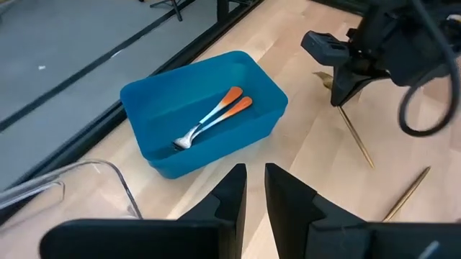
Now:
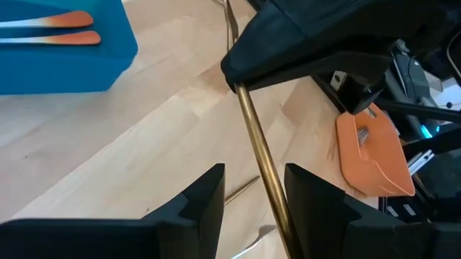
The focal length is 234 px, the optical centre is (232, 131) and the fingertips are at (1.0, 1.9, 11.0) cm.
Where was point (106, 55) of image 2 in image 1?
[261, 111]
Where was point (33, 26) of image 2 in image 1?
[217, 111]
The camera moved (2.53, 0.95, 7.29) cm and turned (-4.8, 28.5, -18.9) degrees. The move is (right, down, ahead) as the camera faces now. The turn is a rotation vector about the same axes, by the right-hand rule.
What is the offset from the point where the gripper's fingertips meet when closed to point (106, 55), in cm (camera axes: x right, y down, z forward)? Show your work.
In image 1: (261, 111)
Lens distortion: small
Corrected for the turn = (261, 111) rotated by (4.8, -28.5, 18.9) degrees = (151, 80)
Shift in x = 151 − 106 = 45 px
Pixels from centre = 151 − 232 = -81 px
Depth = (focal length × move right − pixels from centre × move ahead) ÷ shift = (234 × 2.53 − (-81) × 7.29) ÷ 45 = (592.02 − (-590.49)) ÷ 45 = 1182.51 ÷ 45 = 26.3 cm
Right of the camera ≈ -14.4 cm
Down from the camera ≈ -8.7 cm
Offset = (right, down, depth) − fingertips = (-14.4, -8.7, 26.3) − (1.0, 1.9, 11.0) = (-15.4, -10.6, 15.3) cm
Is that point where the fingertips would close? no
